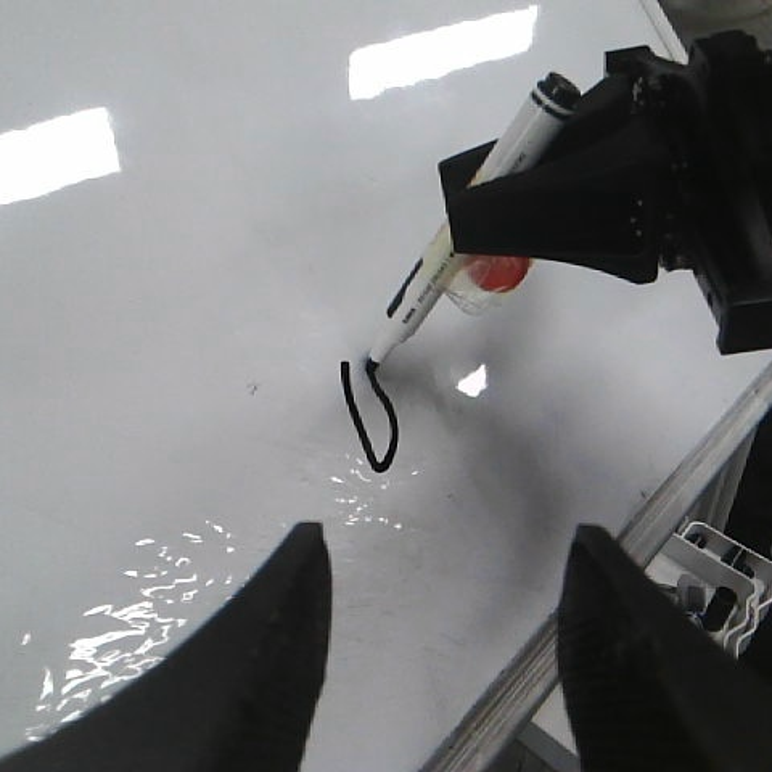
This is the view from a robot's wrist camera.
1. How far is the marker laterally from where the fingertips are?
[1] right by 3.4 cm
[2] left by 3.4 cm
[1] right by 3.4 cm
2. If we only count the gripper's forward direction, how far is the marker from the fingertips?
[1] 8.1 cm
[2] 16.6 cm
[2] 16.6 cm
